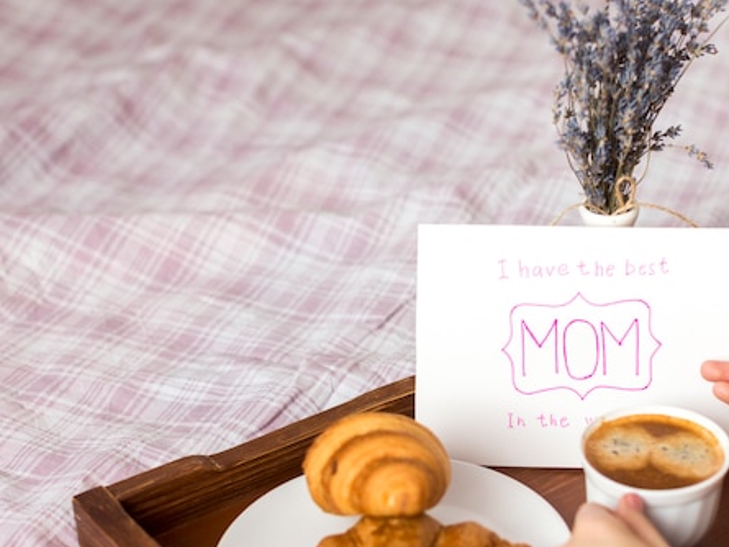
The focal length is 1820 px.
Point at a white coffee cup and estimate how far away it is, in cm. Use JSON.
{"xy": [665, 459], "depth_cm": 104.8}
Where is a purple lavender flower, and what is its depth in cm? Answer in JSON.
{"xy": [624, 76], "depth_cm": 115.2}
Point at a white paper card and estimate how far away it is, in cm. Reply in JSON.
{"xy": [572, 333], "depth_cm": 114.0}
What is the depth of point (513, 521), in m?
1.082
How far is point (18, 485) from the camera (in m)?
1.228
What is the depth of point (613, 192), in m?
1.181
